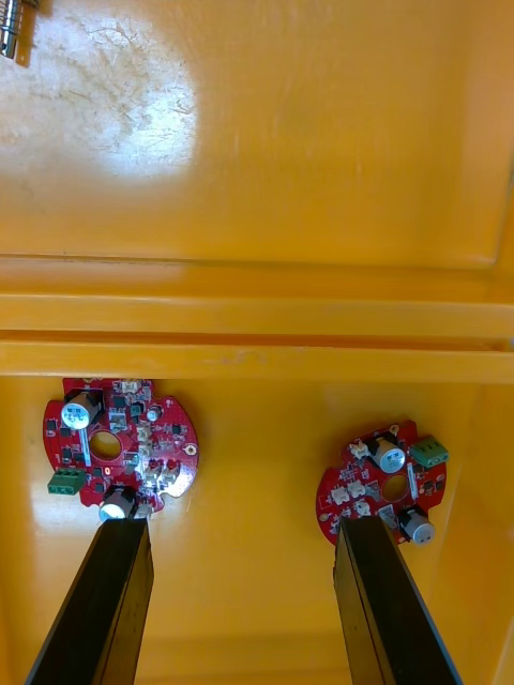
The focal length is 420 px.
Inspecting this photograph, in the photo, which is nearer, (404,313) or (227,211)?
(404,313)

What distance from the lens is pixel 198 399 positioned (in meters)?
0.245

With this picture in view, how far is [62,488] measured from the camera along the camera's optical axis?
237mm

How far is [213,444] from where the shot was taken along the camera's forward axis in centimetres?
25.4

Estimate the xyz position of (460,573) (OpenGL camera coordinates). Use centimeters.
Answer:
(14.2, -16.0, -27.6)

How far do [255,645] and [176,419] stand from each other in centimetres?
20.5

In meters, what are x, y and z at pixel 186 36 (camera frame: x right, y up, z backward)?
(-0.028, 0.136, -0.191)

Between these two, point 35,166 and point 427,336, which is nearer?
point 427,336

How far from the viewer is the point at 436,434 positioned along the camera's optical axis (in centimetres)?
26.5

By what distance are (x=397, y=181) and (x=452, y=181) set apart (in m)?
0.030

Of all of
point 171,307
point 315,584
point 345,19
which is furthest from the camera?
point 315,584

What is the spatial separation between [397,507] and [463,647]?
103 mm

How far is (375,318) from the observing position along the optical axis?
0.559 feet

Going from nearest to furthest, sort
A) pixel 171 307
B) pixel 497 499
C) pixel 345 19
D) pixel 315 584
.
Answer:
1. pixel 171 307
2. pixel 345 19
3. pixel 497 499
4. pixel 315 584

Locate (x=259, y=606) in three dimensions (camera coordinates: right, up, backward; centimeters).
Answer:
(0.9, -19.5, -29.6)

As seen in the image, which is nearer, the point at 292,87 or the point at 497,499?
the point at 292,87

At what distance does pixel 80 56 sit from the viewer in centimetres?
19.0

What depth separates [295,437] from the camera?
0.842 ft

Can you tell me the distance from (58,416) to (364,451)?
176 millimetres

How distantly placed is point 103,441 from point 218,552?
112 millimetres

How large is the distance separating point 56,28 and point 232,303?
15.0 cm

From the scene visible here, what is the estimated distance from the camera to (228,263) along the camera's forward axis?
222 millimetres

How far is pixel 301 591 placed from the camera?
29.5 centimetres
